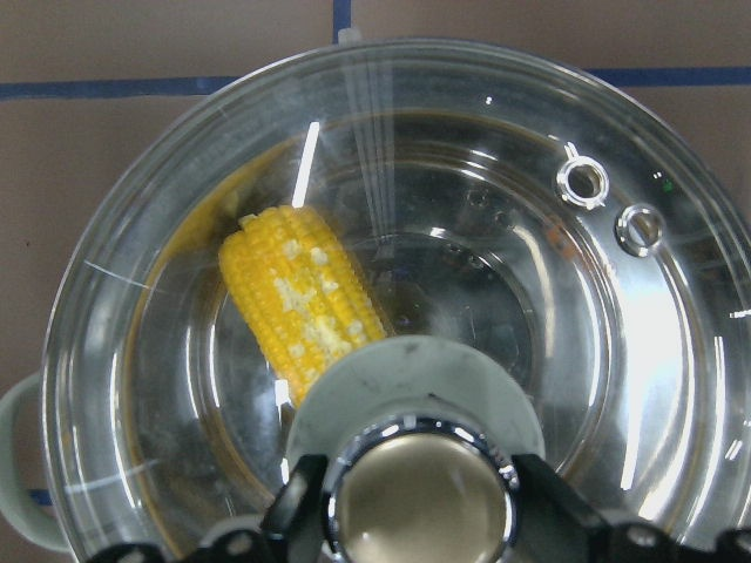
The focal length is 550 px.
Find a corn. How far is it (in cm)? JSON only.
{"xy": [298, 293], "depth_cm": 21.5}
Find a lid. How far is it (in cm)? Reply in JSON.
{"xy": [518, 214], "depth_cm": 24.7}
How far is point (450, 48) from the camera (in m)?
0.172
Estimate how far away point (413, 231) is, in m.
0.268
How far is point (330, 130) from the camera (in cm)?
19.1
